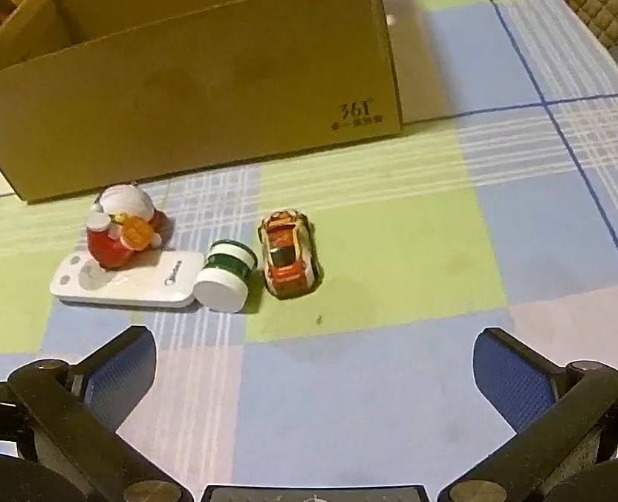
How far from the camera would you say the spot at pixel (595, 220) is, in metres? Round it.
About 0.30 m.
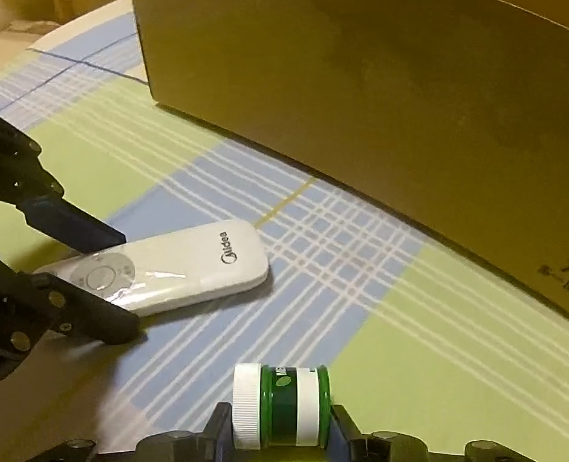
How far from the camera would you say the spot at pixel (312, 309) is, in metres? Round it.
About 0.20 m.
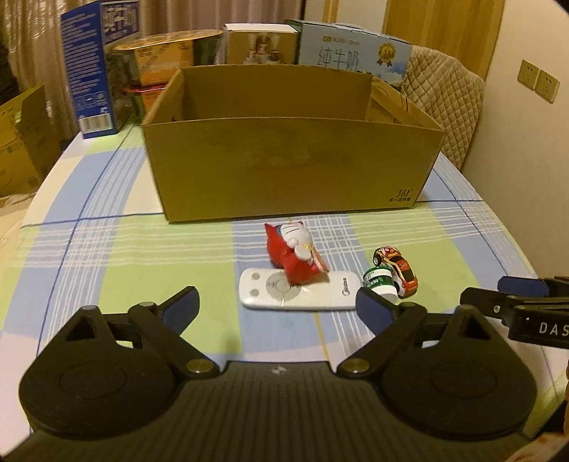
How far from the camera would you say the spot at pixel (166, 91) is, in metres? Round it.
About 0.27 m.
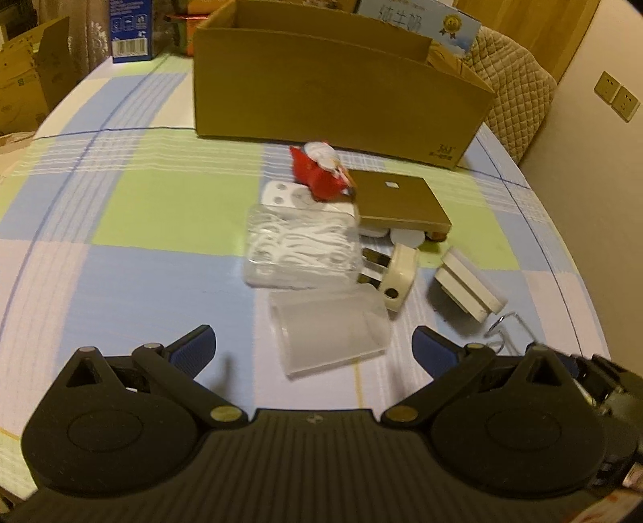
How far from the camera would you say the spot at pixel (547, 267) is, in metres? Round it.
About 0.30 m.
